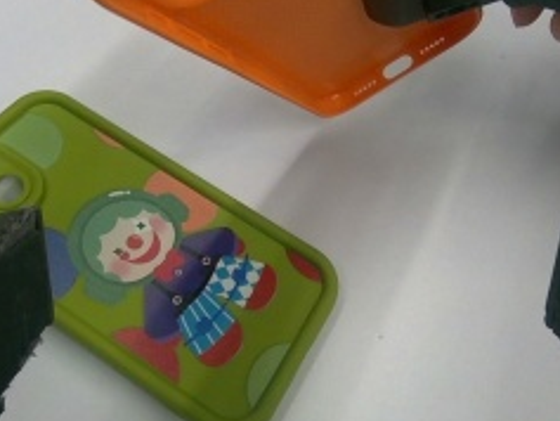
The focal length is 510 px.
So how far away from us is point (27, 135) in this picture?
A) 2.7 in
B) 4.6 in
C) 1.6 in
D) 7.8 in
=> D
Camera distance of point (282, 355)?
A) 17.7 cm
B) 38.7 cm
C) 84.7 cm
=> A
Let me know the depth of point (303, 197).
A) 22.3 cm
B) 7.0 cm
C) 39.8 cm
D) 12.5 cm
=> A
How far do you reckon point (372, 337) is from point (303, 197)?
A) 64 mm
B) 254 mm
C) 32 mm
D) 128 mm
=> A
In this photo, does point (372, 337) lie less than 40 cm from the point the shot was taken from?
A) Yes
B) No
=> A
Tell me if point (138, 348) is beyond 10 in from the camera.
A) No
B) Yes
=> A
